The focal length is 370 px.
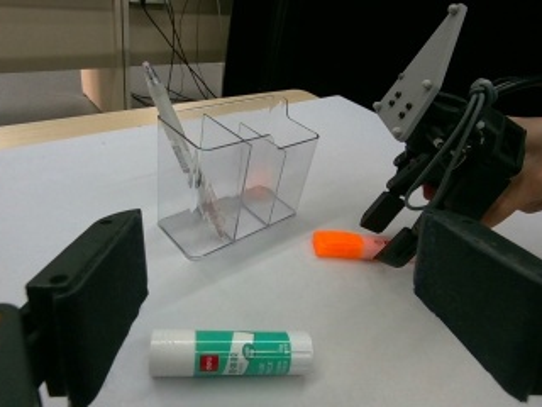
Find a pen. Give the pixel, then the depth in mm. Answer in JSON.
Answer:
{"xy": [176, 148], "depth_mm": 259}

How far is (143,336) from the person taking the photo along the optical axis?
0.764 feet

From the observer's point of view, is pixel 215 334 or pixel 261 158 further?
pixel 261 158

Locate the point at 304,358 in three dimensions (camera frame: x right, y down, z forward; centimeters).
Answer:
(1.9, 9.2, 22.0)

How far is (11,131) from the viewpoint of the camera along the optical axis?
43.7cm

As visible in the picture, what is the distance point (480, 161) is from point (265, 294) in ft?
0.57

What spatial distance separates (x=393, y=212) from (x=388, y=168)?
17.4cm

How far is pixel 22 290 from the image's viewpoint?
24.2 centimetres

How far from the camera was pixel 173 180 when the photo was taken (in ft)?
0.92

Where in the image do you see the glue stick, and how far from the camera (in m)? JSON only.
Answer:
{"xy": [231, 353], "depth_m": 0.210}

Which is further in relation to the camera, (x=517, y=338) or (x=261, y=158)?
(x=261, y=158)

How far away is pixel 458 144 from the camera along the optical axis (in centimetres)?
25.2

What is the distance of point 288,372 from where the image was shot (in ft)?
0.72

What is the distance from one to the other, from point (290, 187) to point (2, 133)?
367 millimetres

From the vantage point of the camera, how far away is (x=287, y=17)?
4.332 feet

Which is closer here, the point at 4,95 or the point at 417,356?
the point at 417,356

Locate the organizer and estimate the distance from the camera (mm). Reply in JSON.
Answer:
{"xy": [236, 173], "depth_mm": 268}

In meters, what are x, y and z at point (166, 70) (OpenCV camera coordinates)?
(-0.562, -0.716, 1.949)

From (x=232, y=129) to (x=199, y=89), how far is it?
5.903ft

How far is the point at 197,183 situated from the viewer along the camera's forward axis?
0.26 metres
